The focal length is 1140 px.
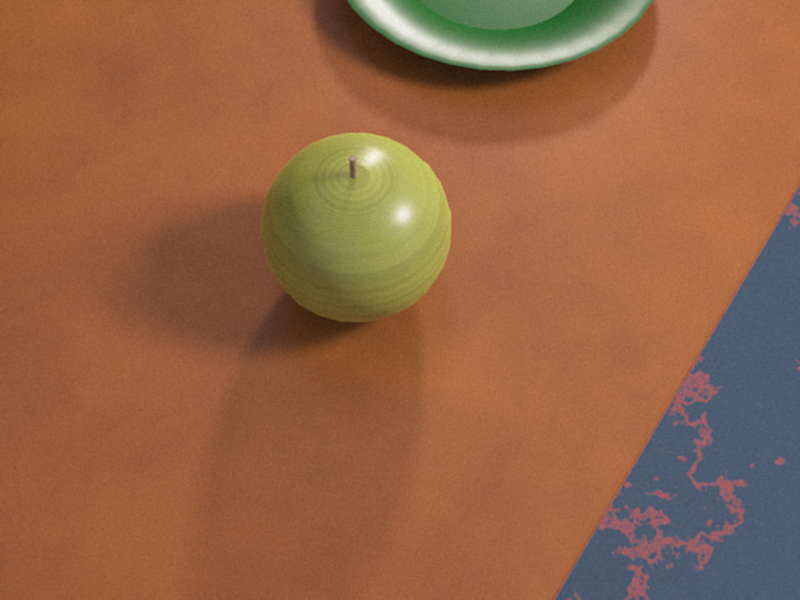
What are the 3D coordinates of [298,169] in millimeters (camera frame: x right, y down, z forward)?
(-36, -46, 400)

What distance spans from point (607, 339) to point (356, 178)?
0.384 ft

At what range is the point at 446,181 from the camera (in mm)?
470

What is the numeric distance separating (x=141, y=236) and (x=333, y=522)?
0.14 metres

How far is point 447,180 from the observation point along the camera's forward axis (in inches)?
18.51

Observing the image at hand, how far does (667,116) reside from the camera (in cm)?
48.8

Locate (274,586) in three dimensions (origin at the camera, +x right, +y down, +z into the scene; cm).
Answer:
(-4.2, 9.7, 38.4)

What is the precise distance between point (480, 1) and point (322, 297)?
18.9 cm

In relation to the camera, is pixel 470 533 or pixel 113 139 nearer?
pixel 470 533

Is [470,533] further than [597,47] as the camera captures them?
No

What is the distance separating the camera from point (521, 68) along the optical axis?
48.1cm

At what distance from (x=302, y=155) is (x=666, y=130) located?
16.9 cm

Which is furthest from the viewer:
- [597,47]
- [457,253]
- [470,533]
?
[597,47]

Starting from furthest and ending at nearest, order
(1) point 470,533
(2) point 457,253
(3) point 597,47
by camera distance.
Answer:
(3) point 597,47
(2) point 457,253
(1) point 470,533

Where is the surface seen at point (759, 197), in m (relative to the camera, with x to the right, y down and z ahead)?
(0.147, -0.042, 0.466)

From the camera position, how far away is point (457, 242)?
455mm

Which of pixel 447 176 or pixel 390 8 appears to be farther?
pixel 390 8

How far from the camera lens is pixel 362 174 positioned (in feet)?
1.29

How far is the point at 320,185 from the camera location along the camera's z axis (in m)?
0.39

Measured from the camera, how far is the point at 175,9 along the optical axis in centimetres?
51.8

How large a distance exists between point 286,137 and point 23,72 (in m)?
0.12

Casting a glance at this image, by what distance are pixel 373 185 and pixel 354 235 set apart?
0.02m

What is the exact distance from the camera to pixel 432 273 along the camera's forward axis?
40.7cm
